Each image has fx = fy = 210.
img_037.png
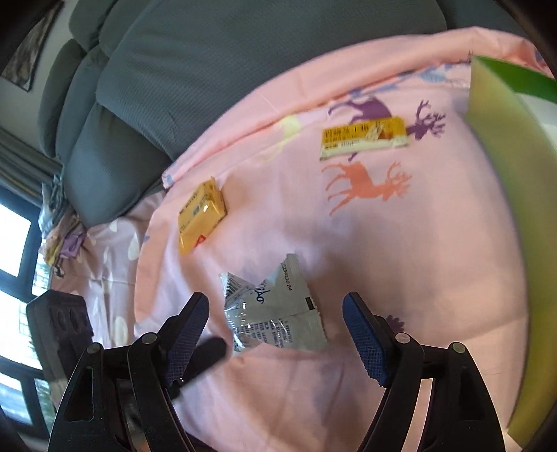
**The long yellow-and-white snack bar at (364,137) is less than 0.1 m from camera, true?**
No

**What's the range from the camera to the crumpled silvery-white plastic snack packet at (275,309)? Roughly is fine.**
0.14 m

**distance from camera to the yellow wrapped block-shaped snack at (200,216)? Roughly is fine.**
0.25 m

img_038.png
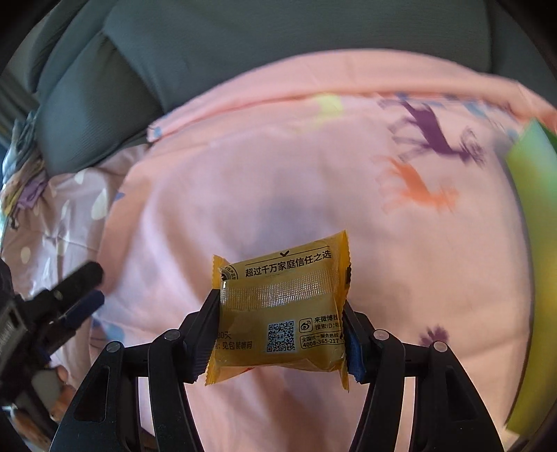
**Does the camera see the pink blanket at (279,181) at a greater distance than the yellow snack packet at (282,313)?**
Yes

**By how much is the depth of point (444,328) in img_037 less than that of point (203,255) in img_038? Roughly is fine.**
0.09 m

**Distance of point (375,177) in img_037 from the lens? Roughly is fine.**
0.16 m

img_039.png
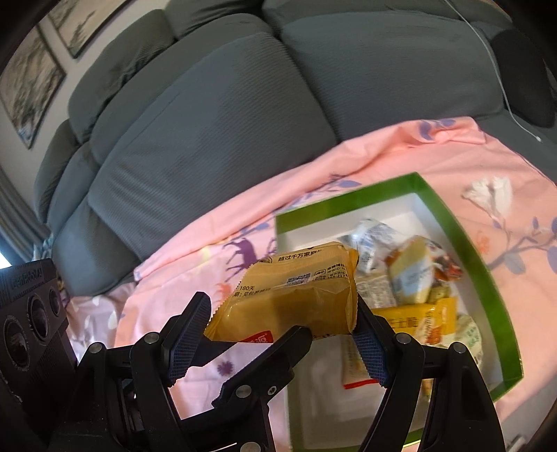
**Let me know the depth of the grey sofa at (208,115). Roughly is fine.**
0.36 m

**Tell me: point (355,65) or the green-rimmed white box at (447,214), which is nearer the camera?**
The green-rimmed white box at (447,214)

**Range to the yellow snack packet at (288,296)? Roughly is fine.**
0.10 m

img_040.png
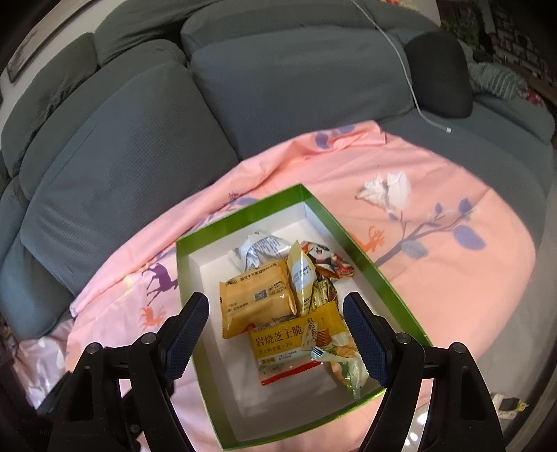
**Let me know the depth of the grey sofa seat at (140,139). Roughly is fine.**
0.34 m

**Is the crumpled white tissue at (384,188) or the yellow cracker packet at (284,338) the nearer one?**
The yellow cracker packet

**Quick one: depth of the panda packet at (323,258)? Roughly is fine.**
0.23 m

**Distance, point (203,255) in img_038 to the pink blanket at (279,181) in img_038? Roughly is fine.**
0.10 m

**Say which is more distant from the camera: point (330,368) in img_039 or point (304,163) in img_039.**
Point (304,163) in img_039

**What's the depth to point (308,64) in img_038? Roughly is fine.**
0.21 m

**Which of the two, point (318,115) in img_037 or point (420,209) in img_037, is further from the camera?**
Point (318,115) in img_037

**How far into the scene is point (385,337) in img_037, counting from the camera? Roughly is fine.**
0.07 m

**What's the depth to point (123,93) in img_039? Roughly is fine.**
0.41 m

